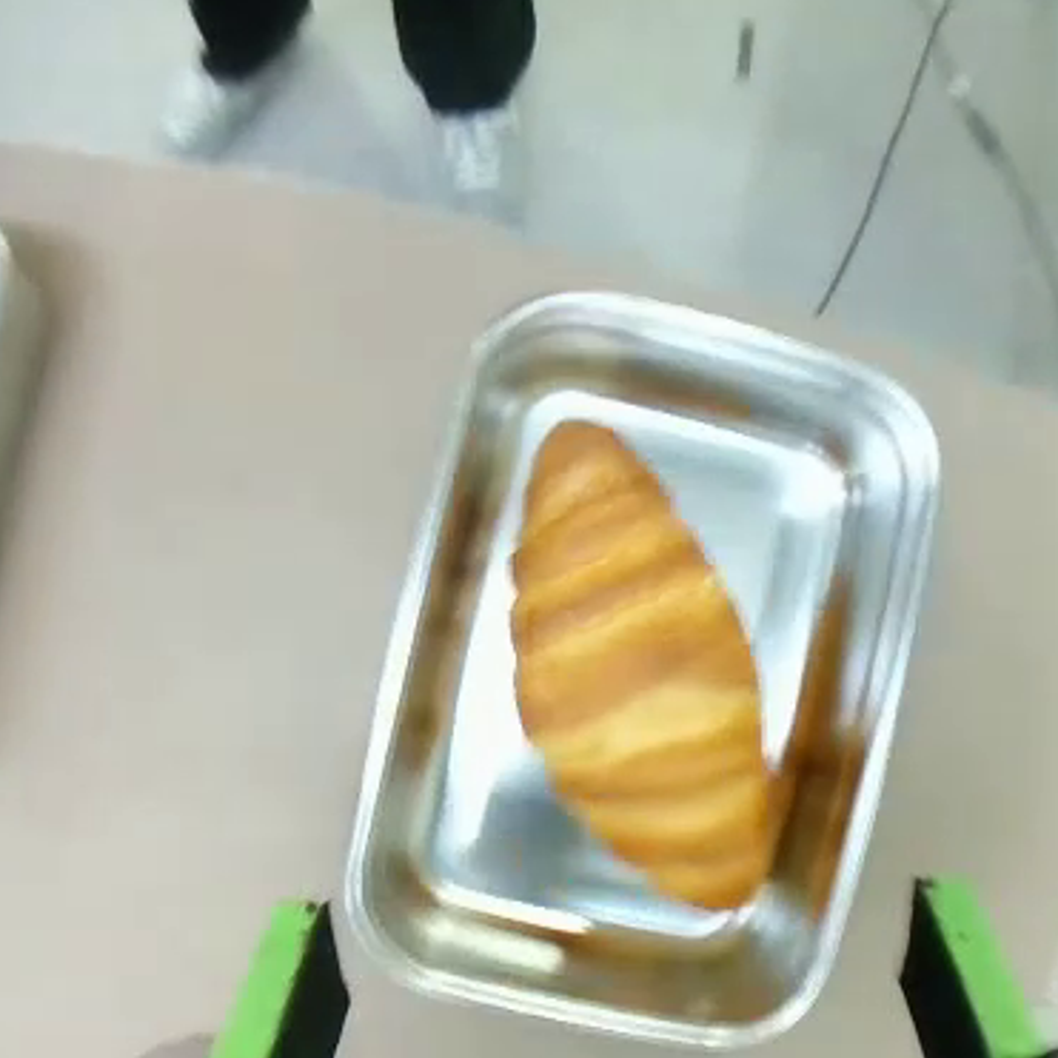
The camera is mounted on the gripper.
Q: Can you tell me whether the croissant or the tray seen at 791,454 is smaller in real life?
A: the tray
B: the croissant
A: B
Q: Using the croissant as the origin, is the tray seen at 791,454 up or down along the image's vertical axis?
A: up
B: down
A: A
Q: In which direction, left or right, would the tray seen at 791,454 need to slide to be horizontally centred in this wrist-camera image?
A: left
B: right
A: A
